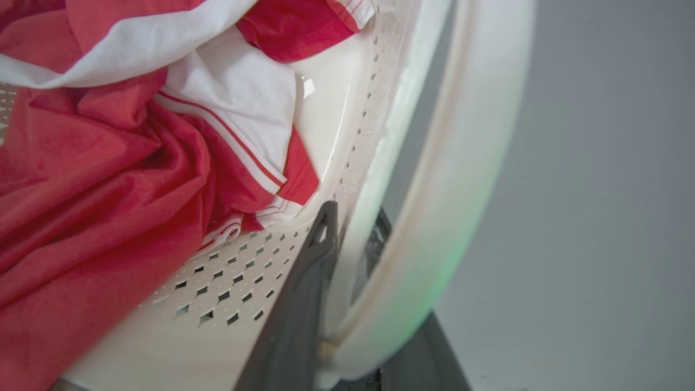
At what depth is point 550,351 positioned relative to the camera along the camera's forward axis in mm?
348

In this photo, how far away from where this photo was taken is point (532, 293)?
0.349 metres

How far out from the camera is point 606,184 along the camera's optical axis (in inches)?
14.33

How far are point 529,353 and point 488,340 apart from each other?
6.4cm

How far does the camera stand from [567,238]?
1.177 feet

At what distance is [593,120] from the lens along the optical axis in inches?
14.27

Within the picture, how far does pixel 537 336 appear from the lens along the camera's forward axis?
0.349m

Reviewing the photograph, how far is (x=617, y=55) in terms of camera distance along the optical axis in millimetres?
353

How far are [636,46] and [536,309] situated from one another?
1.289 feet

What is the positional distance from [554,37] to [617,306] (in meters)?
0.382

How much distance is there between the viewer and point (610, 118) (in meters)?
0.360

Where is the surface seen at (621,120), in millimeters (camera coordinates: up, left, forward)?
(101, -390, 359)

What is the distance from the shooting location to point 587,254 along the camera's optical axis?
0.360m

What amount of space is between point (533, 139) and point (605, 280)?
22.0 centimetres

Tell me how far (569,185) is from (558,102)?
0.386ft

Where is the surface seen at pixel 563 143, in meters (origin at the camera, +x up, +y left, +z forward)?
(0.070, -0.307, 0.368)

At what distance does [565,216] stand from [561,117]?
13.9 cm

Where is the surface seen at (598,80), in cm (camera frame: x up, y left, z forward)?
(15.7, -35.4, 35.8)
